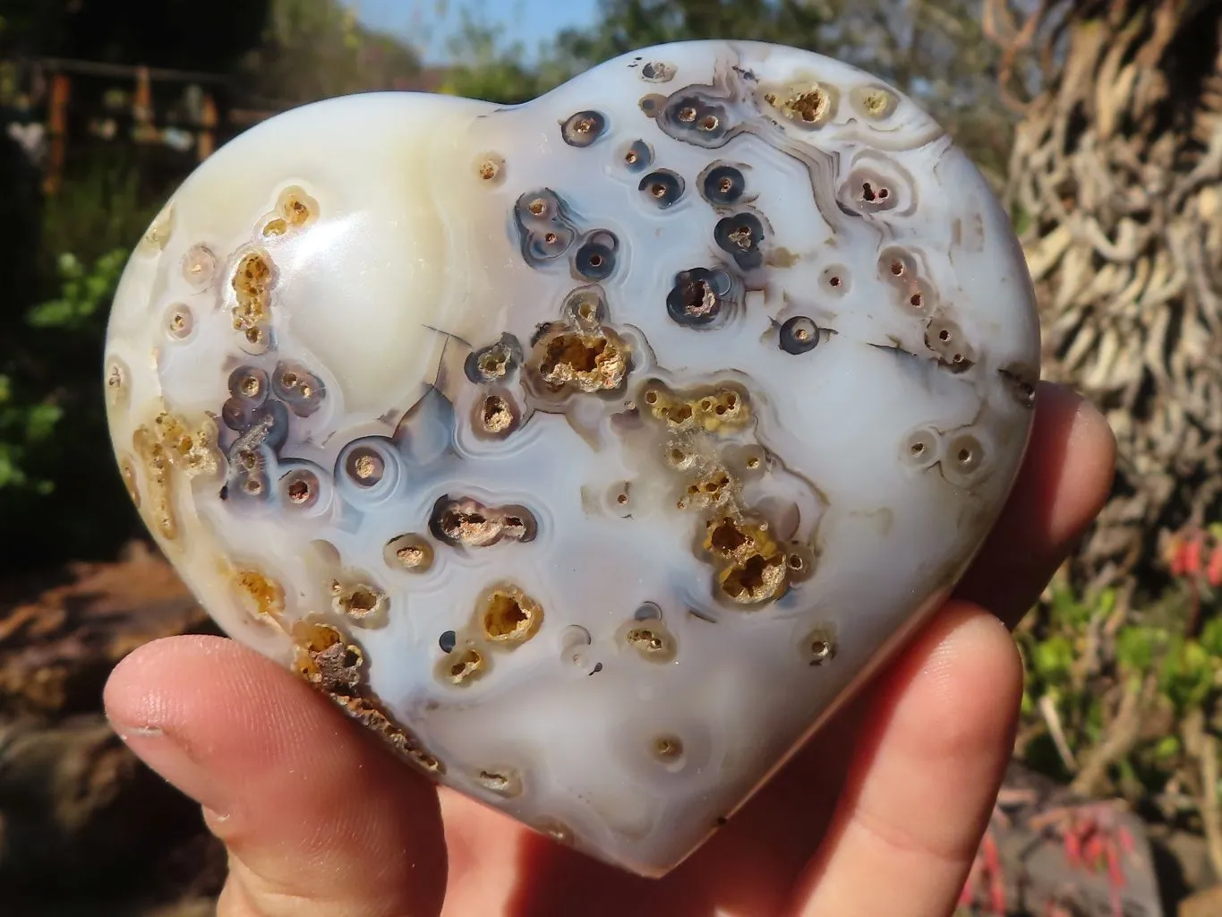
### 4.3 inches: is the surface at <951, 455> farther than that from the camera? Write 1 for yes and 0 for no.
1

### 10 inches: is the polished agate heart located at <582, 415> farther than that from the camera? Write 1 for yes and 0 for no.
0

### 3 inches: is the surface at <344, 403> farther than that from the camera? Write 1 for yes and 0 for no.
1

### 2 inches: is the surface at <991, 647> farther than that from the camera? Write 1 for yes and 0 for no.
1

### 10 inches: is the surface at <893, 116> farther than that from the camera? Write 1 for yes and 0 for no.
0

